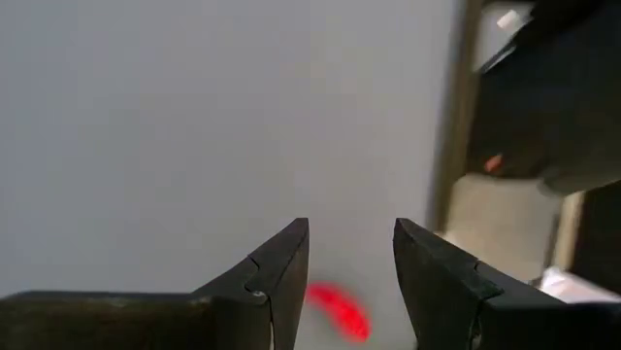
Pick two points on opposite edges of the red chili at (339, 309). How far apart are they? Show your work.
Real span: about 1.9 cm
Opposite edges: (331, 318), (352, 298)
Span in the image = sqrt((352 - 331)^2 + (318 - 298)^2) = 29 px
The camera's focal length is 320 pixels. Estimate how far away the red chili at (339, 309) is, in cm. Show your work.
Distance = focal length * real span / span in the image = 320 * 1.9 / 29 = 21.0 cm
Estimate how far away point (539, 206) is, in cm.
27.1
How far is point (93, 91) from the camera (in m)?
0.14
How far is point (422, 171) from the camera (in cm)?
21.4
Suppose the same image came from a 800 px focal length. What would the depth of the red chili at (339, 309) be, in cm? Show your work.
Distance = focal length * real span / span in the image = 800 * 1.9 / 29 = 52.4 cm
